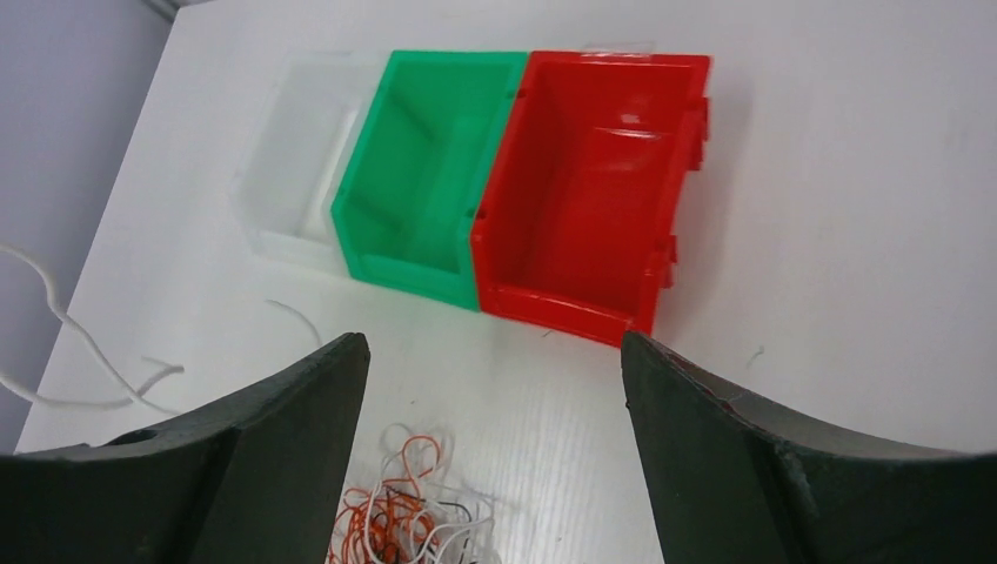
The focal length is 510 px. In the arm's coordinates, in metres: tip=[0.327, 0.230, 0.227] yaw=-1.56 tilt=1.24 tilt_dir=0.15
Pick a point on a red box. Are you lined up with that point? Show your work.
Red box: at (573, 241)
Where the gripper would land if lowered straight down: (616, 405)
Offset right in the image ~ -0.023 m
Offset up in the image ~ 0.121 m
Image right, in the arm's axes = (cos(yaw), sin(yaw)) = (cos(-1.56), sin(-1.56)) = (0.011, -1.000)
Image up, in the arm's axes = (-sin(yaw), cos(yaw)) = (1.000, 0.011)
Move = offset right * image right + offset up * image up = -0.023 * (0.011, -1.000) + 0.121 * (1.000, 0.011) = (0.121, 0.024) m
Goal = tip + move = (0.327, 0.230) + (0.121, 0.024) = (0.448, 0.254) m
Length of the move = sqrt(0.121**2 + 0.024**2) = 0.123 m
Lined up (within 0.02 m)? 0.123 >= 0.02, so no
